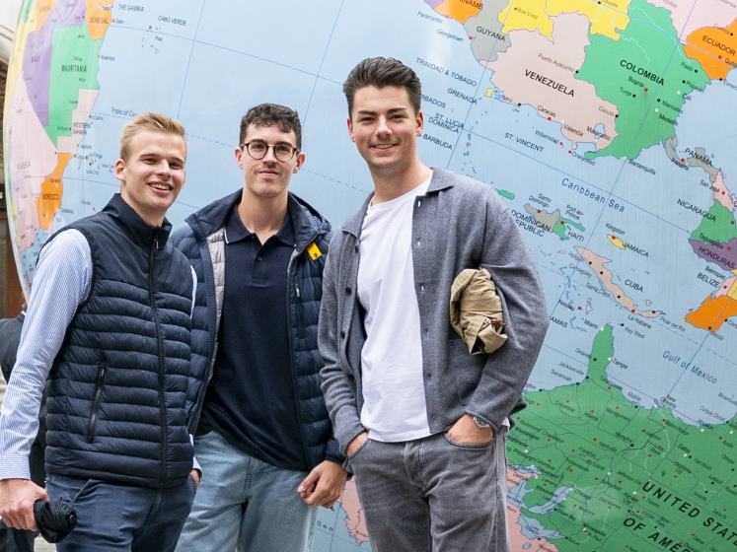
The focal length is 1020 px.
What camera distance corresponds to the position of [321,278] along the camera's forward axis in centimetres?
300

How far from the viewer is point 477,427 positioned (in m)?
2.33

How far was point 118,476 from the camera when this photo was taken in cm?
244

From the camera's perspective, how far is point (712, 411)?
323 centimetres

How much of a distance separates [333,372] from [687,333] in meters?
1.21

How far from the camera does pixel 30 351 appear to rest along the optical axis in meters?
2.42

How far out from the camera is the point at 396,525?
2477 millimetres

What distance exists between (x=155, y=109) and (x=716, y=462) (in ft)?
7.17

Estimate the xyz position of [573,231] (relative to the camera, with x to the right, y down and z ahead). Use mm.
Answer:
(636, -139, 3178)

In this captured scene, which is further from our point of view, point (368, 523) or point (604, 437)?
point (604, 437)

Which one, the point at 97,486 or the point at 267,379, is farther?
the point at 267,379

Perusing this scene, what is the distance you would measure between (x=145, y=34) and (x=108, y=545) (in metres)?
1.88

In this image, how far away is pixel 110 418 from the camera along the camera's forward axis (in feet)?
8.02

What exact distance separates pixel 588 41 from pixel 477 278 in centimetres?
121

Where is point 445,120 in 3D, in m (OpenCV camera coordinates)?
(0.24, -0.49, 3.21)

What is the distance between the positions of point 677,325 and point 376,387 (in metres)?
1.19

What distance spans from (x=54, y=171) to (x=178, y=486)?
65.8 inches

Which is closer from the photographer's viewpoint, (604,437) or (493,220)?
(493,220)

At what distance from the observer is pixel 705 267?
10.5 ft

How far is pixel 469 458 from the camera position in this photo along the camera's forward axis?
234cm

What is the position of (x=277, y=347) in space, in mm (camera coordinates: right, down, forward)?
(-262, 206, 2953)
